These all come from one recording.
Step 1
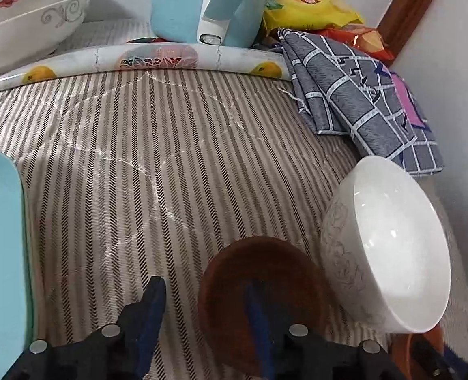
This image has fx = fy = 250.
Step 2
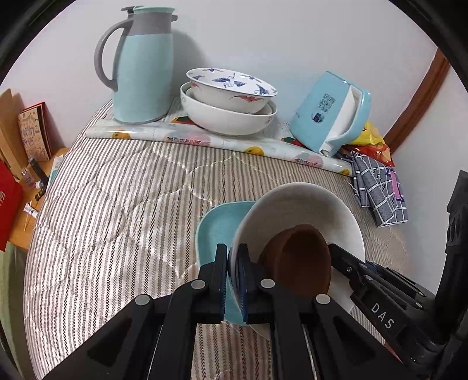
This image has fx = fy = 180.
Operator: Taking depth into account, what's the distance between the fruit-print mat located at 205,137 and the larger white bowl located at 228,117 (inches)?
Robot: 2.3
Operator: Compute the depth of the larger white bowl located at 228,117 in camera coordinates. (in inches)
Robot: 10.2
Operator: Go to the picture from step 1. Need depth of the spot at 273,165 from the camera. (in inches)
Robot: 7.9
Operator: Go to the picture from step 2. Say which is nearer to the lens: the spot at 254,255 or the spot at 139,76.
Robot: spot at 254,255
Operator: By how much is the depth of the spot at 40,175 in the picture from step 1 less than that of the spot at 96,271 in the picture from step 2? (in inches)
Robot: 1.0
